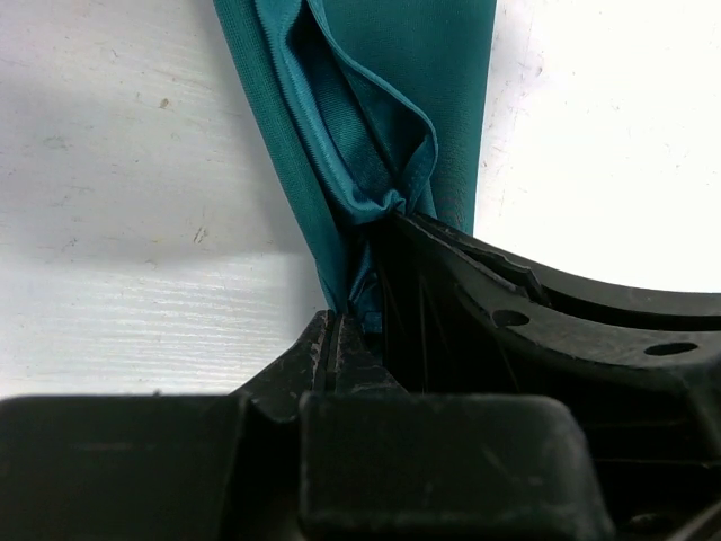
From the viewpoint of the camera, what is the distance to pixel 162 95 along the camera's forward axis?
12.6cm

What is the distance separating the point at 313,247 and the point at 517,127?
0.097 m

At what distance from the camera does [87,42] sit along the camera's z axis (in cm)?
11.3

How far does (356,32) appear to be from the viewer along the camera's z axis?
0.434 feet

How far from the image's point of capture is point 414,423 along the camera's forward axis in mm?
34

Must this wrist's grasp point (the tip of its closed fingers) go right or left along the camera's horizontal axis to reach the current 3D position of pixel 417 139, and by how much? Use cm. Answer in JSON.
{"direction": "right", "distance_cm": 2.7}

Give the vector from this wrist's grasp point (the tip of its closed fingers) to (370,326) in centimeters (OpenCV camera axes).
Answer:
(1.2, 0.1, 0.6)

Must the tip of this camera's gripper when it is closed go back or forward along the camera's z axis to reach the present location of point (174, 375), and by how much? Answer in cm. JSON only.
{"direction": "forward", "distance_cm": 3.9}

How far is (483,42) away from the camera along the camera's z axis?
0.144m

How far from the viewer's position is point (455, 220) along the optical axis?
0.546ft

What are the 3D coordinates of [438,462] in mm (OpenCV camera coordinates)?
(6, 14, 32)

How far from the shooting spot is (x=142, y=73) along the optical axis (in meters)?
0.121

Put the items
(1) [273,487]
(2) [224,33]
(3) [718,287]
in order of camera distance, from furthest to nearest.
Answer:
(3) [718,287] > (2) [224,33] > (1) [273,487]

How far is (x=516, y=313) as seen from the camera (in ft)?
0.330

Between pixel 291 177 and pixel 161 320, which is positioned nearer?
pixel 291 177

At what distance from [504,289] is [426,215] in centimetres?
4.9

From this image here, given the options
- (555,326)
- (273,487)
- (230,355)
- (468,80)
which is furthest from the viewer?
(230,355)

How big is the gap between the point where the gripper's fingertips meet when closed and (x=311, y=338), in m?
0.034

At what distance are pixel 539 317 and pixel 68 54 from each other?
0.134 m

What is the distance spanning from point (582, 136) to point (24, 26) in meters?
0.198

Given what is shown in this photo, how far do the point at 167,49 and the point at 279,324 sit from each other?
0.365 ft

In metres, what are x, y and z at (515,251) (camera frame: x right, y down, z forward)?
(0.080, -0.011, 0.217)

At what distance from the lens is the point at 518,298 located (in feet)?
0.349

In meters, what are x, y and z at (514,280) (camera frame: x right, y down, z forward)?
(0.042, 0.001, 0.114)

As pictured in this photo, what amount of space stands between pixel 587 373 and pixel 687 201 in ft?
0.765

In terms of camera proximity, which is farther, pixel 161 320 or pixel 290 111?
pixel 161 320

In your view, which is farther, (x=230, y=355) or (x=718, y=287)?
(x=718, y=287)
